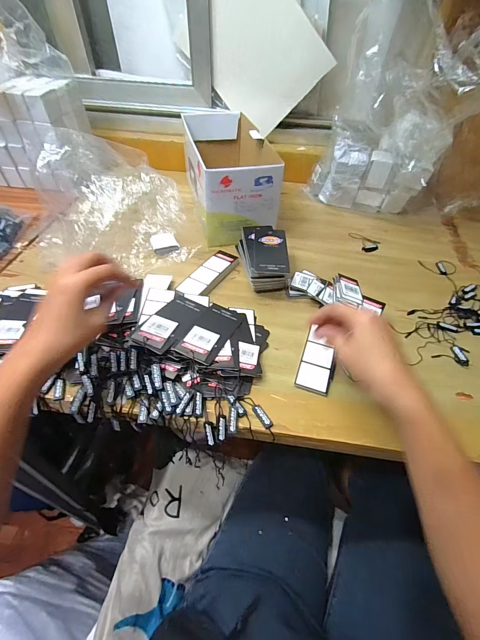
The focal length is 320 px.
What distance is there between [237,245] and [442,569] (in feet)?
1.557

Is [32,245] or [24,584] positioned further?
[24,584]

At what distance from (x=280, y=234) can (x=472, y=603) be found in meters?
0.451

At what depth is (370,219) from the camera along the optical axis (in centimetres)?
63.6

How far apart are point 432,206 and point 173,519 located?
738 mm

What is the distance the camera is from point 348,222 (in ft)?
2.071

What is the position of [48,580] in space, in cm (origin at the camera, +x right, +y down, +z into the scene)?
(-44.4, 60.2, 73.5)

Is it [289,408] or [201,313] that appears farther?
[201,313]

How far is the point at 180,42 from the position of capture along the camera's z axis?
2.237 ft

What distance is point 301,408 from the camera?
355 millimetres

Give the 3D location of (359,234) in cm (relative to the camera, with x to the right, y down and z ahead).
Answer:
(22.7, -16.1, 60.2)

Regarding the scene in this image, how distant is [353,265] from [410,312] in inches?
4.84

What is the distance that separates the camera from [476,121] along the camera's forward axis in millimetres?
533

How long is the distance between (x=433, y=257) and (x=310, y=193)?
11.25 inches

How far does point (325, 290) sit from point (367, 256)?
15.1 centimetres

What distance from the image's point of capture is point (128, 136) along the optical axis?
28.95 inches

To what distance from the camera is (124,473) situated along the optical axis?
1.104 metres

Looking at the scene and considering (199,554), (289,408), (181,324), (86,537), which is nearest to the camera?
(289,408)

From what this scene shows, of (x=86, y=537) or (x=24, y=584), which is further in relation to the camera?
(x=86, y=537)

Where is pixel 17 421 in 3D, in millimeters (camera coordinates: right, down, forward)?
(-182, 83, 260)

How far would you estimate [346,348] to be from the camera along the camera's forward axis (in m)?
0.299

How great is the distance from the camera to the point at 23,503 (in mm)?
737

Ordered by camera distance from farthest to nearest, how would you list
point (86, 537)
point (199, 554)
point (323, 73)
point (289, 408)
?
point (86, 537)
point (323, 73)
point (199, 554)
point (289, 408)
